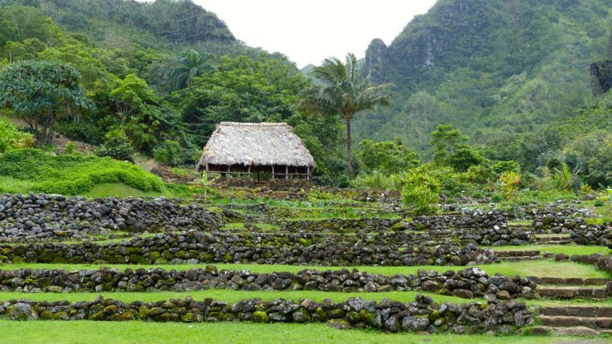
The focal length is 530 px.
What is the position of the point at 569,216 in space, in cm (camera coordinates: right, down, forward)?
(757, 129, 1533)

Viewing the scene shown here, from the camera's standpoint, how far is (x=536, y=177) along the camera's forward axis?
27141 millimetres

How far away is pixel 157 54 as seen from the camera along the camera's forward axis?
2470 inches

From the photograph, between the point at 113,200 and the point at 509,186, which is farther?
the point at 509,186

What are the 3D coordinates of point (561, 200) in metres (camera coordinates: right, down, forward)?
(9.69, 1.09, 20.19)

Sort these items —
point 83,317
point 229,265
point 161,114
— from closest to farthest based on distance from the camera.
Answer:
point 83,317 < point 229,265 < point 161,114

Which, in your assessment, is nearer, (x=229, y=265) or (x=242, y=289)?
(x=242, y=289)

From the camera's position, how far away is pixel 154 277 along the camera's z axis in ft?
32.0

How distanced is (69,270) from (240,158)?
24.1 metres

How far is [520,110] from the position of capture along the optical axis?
63.4m

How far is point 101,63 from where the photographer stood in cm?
4506

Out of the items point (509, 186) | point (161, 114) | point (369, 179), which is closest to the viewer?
point (509, 186)

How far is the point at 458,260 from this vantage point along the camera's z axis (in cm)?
1089

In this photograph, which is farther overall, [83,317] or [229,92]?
[229,92]

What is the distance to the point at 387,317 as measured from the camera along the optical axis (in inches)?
319

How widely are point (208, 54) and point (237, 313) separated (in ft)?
187

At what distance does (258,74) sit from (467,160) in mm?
22447

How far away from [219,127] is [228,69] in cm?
1822

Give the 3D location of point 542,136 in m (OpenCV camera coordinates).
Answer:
(16.66, -2.50, 37.53)

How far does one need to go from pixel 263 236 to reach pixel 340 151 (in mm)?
31345

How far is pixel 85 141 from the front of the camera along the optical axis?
129 ft

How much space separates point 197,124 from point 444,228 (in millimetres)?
33703

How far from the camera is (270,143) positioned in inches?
1421
